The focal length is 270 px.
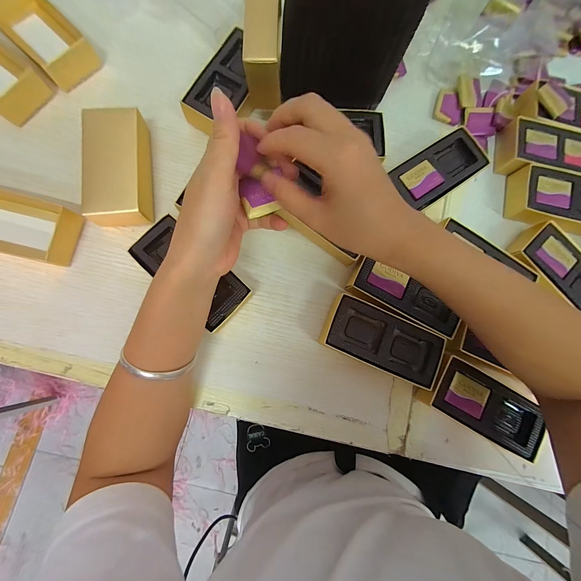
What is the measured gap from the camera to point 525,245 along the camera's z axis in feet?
0.964

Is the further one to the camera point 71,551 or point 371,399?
point 371,399

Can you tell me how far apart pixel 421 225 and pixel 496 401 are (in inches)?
8.06

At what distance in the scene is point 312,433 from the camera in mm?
275

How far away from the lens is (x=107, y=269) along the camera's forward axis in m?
0.283

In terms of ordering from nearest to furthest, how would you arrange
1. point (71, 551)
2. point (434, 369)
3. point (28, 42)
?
1. point (71, 551)
2. point (434, 369)
3. point (28, 42)

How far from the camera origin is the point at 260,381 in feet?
0.923

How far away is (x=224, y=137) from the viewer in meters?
0.167

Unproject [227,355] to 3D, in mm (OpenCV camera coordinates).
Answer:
(-66, 67, 282)

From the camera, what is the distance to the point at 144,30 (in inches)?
12.74

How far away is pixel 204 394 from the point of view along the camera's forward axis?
0.272 m

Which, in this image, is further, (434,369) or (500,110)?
(500,110)

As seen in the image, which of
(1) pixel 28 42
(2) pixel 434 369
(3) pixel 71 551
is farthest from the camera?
(1) pixel 28 42

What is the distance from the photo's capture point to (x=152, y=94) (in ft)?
1.042

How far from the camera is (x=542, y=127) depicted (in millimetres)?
315

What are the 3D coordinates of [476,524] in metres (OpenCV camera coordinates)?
(0.678, 0.852, 0.984)

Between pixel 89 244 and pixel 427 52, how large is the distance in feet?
1.531

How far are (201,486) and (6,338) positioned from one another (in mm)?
899

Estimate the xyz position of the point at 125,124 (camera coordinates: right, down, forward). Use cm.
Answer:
(-16.6, -16.7, 27.2)

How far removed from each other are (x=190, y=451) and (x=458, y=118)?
1127mm

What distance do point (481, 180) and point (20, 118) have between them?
52.9 cm

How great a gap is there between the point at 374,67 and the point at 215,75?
16.5 centimetres
